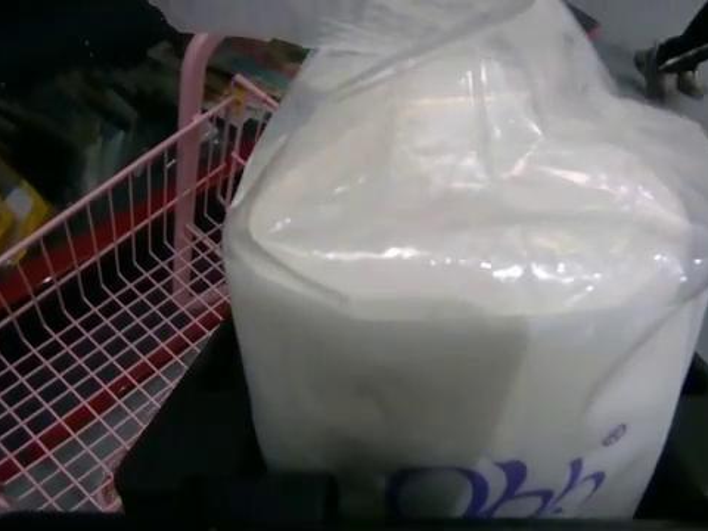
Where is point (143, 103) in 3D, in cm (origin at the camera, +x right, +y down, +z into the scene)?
(-36.5, -28.2, 87.6)

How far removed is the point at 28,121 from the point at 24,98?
0.191 ft

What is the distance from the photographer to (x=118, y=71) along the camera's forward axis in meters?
0.93

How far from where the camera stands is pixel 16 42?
2.743ft

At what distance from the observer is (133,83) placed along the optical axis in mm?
920

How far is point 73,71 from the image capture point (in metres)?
0.90

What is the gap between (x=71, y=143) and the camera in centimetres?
80.3

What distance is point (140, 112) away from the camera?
0.86 m

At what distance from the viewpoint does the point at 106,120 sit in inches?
33.14

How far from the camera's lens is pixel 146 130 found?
852 mm

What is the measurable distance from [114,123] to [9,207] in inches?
8.22

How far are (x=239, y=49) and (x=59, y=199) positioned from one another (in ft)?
1.41

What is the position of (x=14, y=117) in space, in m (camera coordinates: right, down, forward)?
(-0.539, -0.237, 0.817)

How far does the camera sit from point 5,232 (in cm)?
72.4

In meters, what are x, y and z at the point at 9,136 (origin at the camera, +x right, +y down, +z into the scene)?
(-0.533, -0.201, 0.798)
